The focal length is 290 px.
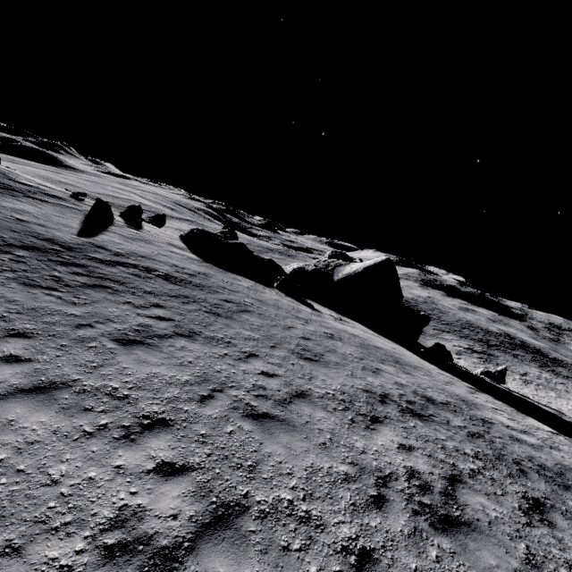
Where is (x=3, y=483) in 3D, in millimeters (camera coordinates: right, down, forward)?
(-3713, 2598, 3754)

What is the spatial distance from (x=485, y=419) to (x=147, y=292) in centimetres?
1410

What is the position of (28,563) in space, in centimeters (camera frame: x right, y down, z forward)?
(-282, 303, 313)

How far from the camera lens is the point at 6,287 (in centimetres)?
834

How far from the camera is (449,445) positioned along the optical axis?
27.0 feet

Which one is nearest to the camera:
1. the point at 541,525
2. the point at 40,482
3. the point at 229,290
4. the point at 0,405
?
the point at 40,482

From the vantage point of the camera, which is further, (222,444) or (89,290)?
(89,290)

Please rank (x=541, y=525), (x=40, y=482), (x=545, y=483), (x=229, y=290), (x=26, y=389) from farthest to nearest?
(x=229, y=290) > (x=545, y=483) > (x=541, y=525) > (x=26, y=389) > (x=40, y=482)

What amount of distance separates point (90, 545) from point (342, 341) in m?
11.7

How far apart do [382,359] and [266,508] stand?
1037 cm

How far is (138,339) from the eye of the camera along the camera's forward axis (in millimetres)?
8047

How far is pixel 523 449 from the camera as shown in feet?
31.6

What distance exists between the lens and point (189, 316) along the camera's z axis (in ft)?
34.7

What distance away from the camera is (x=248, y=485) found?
4.88 meters

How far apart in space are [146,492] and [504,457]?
10.0 m

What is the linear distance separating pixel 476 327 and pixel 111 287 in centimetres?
7419

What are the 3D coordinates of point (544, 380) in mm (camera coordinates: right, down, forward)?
(40089, 14609, 44312)

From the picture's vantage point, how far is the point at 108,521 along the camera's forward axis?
12.3 ft

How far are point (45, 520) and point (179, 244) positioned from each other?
2141 cm

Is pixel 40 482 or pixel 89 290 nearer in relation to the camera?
pixel 40 482

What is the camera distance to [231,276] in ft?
60.7

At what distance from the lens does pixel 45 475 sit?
402 centimetres

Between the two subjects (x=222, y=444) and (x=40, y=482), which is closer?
(x=40, y=482)
